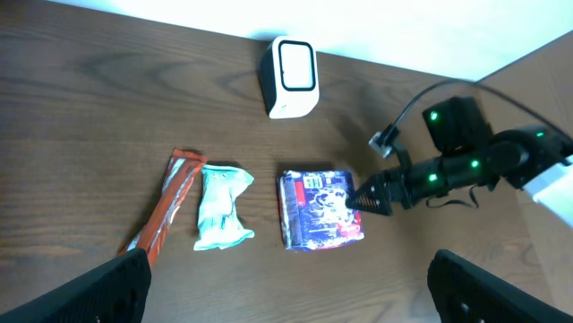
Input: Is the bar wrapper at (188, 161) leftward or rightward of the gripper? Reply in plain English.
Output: Hmm, left.
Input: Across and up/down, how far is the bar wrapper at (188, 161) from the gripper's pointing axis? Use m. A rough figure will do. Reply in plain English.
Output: Move the gripper 0.14 metres to the left and 0.11 metres down.
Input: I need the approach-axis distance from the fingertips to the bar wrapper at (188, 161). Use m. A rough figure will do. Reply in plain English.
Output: Roughly 0.30 metres.
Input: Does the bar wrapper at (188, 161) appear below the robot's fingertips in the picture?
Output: No.
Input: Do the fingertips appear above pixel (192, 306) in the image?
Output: Yes.
